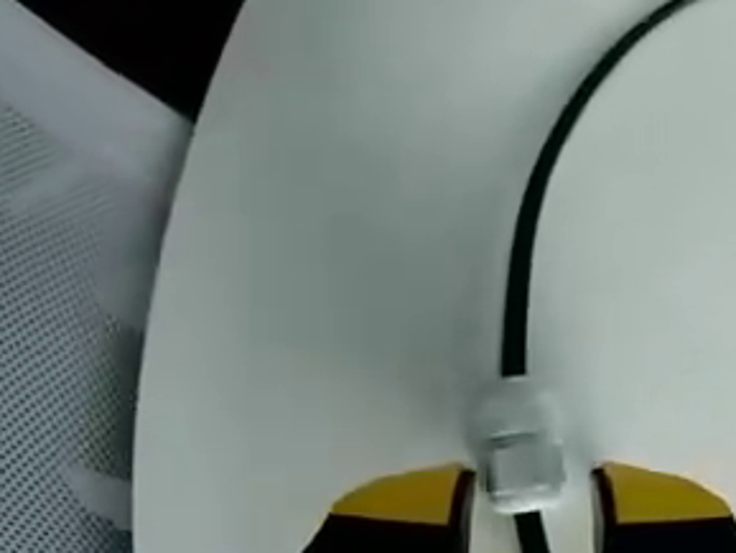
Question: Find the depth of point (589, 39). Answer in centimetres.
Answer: Somewhere near 18.8 centimetres.

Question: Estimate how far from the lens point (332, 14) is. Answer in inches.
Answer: About 10.5 inches.

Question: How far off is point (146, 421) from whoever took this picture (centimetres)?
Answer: The camera is 18.4 centimetres from point (146, 421).

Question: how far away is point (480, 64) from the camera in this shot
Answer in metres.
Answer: Maybe 0.203 metres.

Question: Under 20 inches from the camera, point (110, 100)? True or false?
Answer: True

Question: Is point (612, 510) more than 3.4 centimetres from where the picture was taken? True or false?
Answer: True

